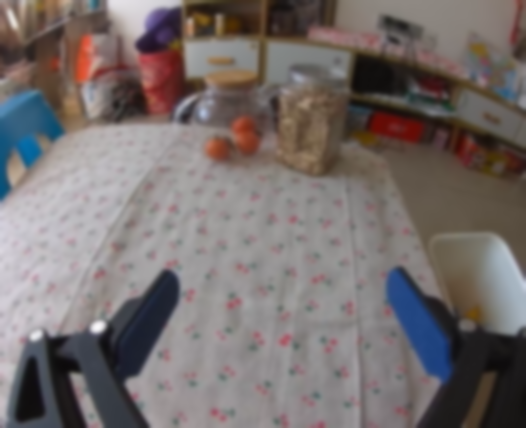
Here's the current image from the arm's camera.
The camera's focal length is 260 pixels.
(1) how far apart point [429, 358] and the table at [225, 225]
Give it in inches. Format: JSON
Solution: {"answer_in": 10.7}
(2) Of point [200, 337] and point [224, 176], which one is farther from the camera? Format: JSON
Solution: {"answer": "point [224, 176]"}
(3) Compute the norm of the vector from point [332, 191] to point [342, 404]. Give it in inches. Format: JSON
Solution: {"answer_in": 10.8}
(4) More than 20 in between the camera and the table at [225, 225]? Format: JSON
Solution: {"answer": false}
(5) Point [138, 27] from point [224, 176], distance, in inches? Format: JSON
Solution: {"answer_in": 60.9}
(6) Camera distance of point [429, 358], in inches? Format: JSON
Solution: {"answer_in": 2.4}
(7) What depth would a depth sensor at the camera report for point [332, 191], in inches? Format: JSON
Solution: {"answer_in": 14.0}
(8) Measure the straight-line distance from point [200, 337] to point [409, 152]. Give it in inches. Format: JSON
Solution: {"answer_in": 46.7}
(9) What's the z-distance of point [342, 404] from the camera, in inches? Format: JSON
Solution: {"answer_in": 6.5}
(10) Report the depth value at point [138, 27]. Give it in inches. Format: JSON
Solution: {"answer_in": 45.9}
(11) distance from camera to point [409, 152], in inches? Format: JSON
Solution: {"answer_in": 41.2}
